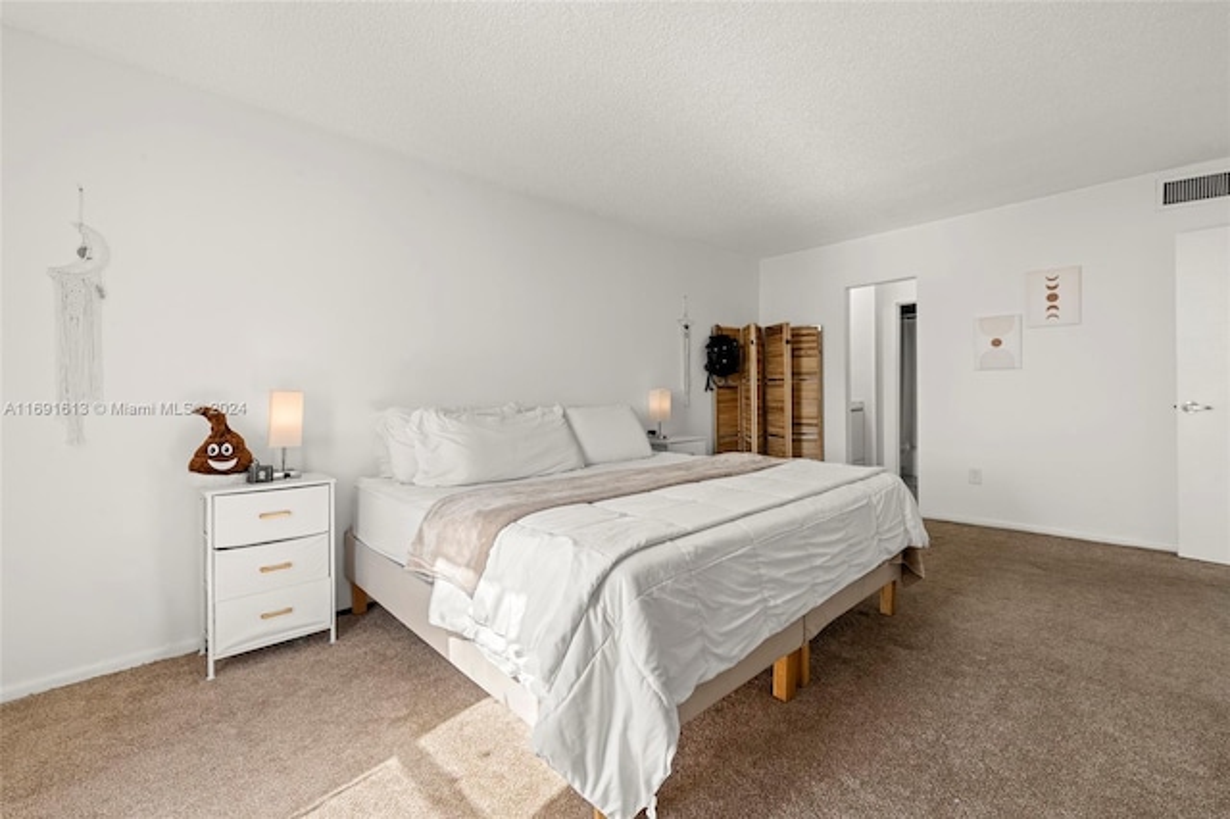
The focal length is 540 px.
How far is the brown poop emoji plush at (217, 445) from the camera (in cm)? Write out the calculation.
Edge pixels: (214, 407), (214, 475)
Real span ≈ 29.5 cm
Apparent span = 475 - 407 = 68 px
Distance from the camera = focal length * real span / apparent span = 540 * 29.5 / 68 = 234.3 cm
